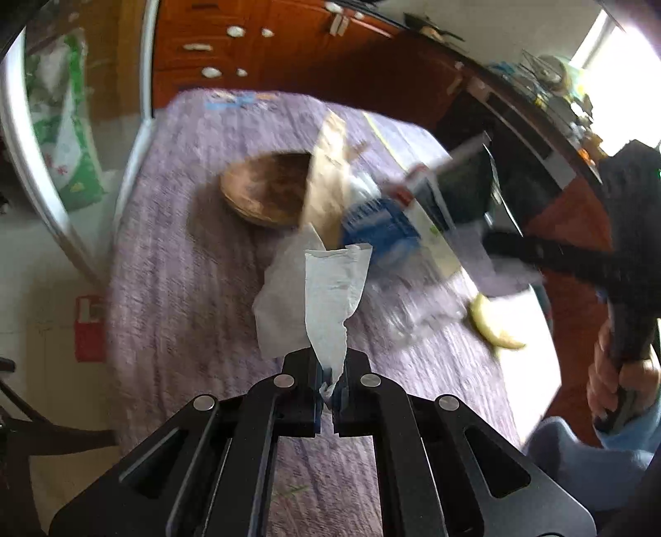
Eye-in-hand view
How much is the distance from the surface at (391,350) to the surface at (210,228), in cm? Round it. 18
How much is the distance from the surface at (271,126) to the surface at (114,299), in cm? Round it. 29
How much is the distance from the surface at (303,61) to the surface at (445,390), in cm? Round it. 136
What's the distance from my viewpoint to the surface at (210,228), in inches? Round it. 8
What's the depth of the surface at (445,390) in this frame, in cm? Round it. 19
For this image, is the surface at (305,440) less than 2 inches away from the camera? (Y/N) N
